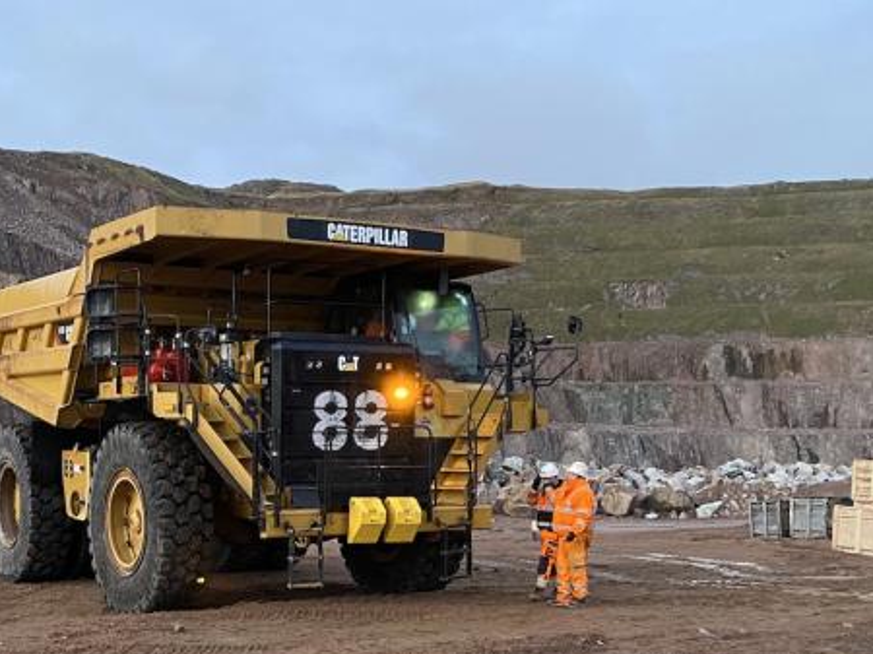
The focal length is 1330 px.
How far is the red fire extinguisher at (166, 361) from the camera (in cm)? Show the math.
Edge pixels: (147, 368), (190, 368)
Actual size ≈ 30.4 cm
Size in the image = 190 - 147 = 43 px
Depth = focal length * actual size / size in the image = 1330 * 30.4 / 43 = 940.3 cm
